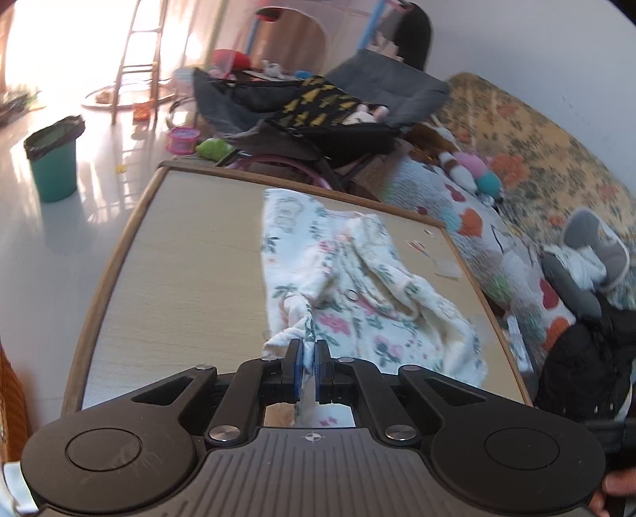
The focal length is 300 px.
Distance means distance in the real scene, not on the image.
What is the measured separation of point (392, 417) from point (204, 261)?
268 millimetres

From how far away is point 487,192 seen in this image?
3.537 feet

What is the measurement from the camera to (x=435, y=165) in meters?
1.112

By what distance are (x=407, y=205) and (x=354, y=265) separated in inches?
32.13

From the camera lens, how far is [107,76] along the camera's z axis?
1739 mm

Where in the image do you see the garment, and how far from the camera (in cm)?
(358,286), 32.6 cm

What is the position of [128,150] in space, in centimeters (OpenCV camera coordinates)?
(-98.4, -63.6, 121.5)

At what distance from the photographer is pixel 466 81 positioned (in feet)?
4.202

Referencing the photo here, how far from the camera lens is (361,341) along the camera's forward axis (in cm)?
27.7

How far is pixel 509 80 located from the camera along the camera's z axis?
3.663ft

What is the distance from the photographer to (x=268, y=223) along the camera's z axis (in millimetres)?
345

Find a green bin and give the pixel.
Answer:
(54, 159)

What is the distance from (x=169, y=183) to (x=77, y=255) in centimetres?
67.9

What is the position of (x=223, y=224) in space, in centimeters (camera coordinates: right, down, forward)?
(-11.3, -5.7, 34.1)

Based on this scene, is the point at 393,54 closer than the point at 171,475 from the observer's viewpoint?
No

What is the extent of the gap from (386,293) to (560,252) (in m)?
0.968

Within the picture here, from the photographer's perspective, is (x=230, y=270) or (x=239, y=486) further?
(x=230, y=270)

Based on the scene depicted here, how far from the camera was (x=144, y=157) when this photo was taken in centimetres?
121.6

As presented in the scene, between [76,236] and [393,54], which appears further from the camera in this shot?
[393,54]
